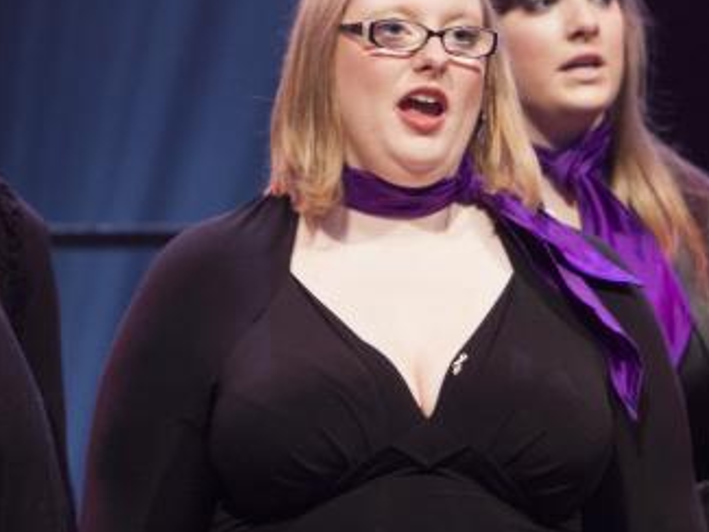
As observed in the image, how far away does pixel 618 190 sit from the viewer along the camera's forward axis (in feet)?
25.7

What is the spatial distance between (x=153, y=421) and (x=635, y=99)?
1.74m

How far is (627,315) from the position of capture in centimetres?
660

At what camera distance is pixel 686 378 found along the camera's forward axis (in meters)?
7.52

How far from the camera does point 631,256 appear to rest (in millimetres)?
7502

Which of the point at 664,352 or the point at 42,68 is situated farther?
the point at 42,68

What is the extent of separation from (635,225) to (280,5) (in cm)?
295

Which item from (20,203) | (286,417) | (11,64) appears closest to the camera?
(286,417)

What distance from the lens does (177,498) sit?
642 centimetres

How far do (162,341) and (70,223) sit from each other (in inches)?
161

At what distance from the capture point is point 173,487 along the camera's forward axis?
6.41 meters

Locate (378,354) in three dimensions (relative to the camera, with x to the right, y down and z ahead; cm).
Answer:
(3, 11, 632)

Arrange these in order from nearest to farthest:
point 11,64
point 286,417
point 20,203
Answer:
point 286,417 → point 20,203 → point 11,64

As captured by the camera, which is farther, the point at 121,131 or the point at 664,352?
the point at 121,131

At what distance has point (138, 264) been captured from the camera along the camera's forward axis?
413 inches

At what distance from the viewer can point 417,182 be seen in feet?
21.7

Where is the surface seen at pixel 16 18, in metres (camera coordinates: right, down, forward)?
(-0.66, -0.48, 10.32)

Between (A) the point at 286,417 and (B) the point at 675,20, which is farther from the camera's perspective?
(B) the point at 675,20

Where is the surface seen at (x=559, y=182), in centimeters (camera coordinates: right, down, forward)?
(30, -12, 774)

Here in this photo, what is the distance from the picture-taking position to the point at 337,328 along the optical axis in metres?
6.38

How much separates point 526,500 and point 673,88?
431 cm

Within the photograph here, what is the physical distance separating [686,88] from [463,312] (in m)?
4.16

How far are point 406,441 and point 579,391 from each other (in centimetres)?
26
